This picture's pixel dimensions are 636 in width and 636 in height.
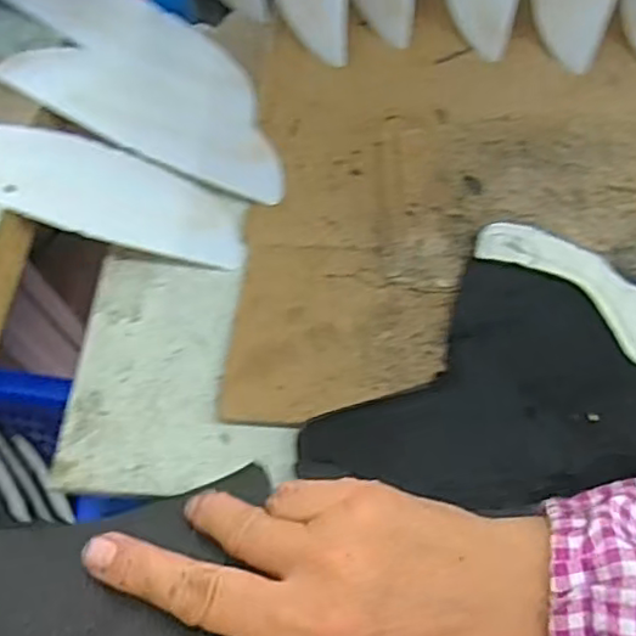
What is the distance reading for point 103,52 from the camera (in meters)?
0.570

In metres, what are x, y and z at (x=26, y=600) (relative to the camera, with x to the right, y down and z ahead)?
(-0.099, 0.097, 0.259)

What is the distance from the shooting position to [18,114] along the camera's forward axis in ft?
1.754

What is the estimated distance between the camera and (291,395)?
18.30 inches

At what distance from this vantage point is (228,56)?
592mm

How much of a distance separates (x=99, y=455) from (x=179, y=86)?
0.279m

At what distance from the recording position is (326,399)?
460 mm

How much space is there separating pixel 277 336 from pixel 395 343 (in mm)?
77

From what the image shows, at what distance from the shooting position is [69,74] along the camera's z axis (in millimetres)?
557

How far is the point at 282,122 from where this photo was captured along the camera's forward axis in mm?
571

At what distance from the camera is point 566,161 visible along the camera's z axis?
0.527m

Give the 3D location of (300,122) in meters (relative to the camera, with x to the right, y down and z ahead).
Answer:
(-0.011, -0.148, 0.570)

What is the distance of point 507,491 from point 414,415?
72mm

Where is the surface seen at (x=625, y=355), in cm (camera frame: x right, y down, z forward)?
(18.9, 2.3, 43.8)

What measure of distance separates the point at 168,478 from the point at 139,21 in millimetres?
351

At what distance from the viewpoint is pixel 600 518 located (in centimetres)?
23.3

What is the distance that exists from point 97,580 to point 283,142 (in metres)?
0.379

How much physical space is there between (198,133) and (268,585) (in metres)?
0.400
